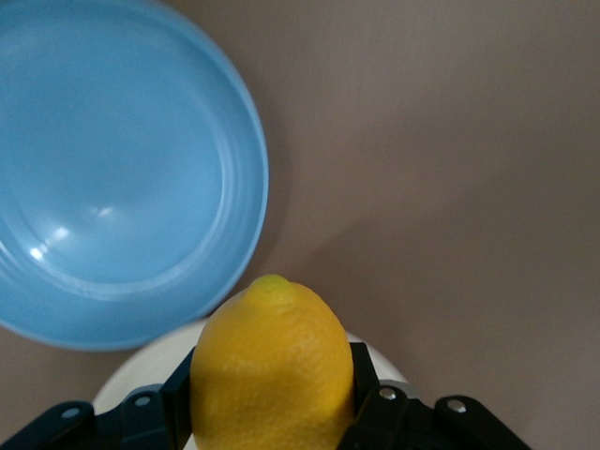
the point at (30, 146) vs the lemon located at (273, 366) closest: the lemon located at (273, 366)
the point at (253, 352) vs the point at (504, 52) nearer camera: the point at (253, 352)
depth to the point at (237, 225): 214 millimeters
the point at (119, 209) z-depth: 217 millimeters
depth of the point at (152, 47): 201 millimeters
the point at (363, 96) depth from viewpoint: 226 millimeters
